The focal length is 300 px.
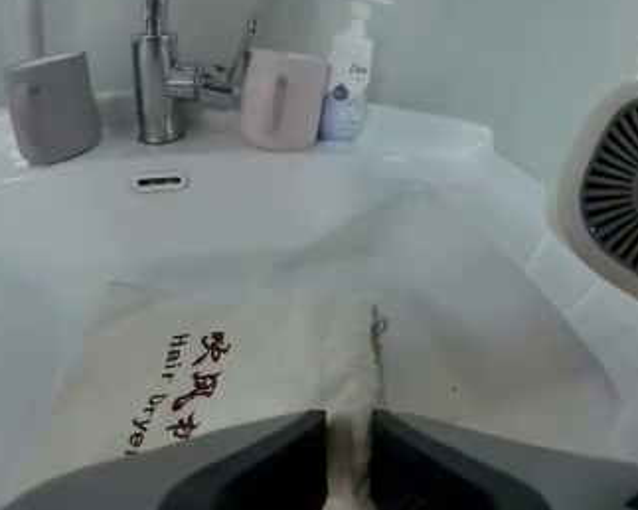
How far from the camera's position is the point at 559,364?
192 mm

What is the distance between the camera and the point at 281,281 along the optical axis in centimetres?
33.9

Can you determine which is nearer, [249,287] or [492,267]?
[492,267]

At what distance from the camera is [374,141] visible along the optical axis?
1.278 ft

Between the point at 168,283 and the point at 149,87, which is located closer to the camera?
the point at 149,87

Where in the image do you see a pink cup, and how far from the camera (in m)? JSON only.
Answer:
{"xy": [281, 97], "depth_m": 0.261}

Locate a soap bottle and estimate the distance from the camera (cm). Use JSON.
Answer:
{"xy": [350, 70], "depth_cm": 29.2}

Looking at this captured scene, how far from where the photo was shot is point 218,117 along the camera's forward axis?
327mm

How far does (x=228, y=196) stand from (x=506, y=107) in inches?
25.80

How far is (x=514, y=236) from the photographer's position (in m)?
0.29

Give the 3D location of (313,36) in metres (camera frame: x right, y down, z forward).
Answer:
(-0.014, -0.349, 0.418)

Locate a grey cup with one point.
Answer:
[56, 105]

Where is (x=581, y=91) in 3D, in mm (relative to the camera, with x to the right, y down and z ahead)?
(601, -392, 497)

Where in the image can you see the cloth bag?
[220, 362]

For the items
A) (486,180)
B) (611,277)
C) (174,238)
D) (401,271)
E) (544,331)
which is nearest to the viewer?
(611,277)

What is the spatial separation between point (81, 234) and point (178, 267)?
0.11m

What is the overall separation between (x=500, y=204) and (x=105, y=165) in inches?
17.61

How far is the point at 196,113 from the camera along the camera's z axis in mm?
317

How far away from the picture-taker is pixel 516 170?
42.2 centimetres

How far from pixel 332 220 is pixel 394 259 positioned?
0.09m

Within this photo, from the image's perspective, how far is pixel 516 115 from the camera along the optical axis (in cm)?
59.3
